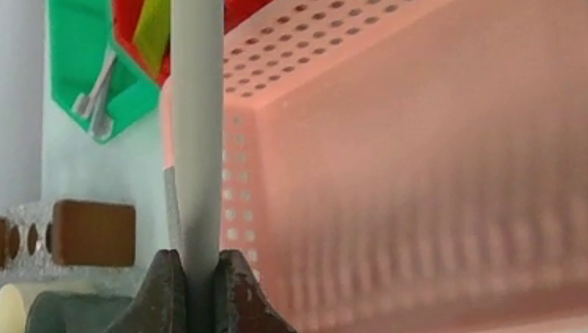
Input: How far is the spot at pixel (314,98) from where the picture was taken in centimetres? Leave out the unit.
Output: 48.5
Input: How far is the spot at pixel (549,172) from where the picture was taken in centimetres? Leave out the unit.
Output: 35.6
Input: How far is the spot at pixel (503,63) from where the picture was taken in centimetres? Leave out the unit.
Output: 38.3
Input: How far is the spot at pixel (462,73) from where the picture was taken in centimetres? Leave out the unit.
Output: 40.1
